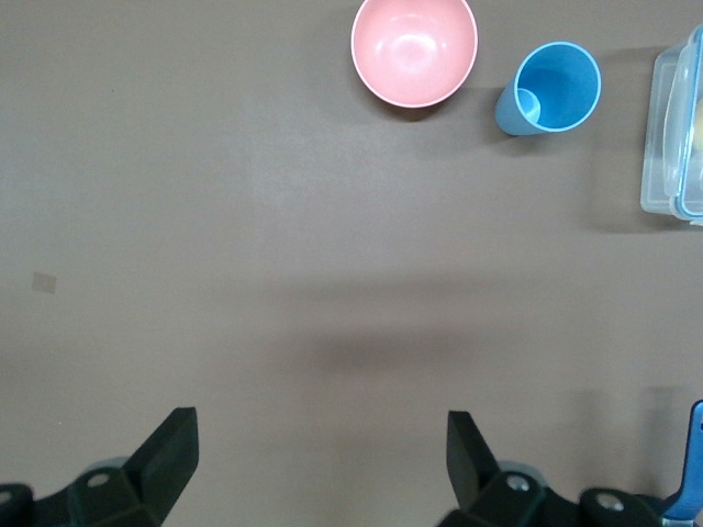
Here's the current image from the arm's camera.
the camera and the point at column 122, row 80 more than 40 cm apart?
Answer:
yes
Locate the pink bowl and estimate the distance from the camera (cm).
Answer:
column 414, row 49, 48.9 cm
